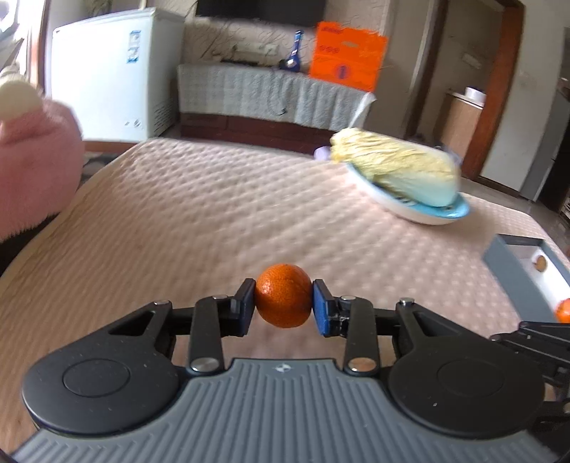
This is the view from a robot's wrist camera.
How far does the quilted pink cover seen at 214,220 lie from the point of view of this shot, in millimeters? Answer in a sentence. The depth of the quilted pink cover seen at 214,220 is 260 millimeters.
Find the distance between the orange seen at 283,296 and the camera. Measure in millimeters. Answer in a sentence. The orange seen at 283,296 appears at a camera distance of 132 millimeters.
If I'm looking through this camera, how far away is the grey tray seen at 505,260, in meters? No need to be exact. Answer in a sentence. The z-distance from the camera to the grey tray seen at 505,260 is 0.24 meters.
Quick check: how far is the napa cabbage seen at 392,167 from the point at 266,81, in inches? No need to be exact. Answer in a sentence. The distance separating the napa cabbage seen at 392,167 and the point at 266,81 is roughly 54 inches.
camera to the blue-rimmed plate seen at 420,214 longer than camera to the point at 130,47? Nope
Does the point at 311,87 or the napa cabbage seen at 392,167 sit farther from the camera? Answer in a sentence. Of the point at 311,87 and the napa cabbage seen at 392,167, the more distant from the viewpoint is the point at 311,87.
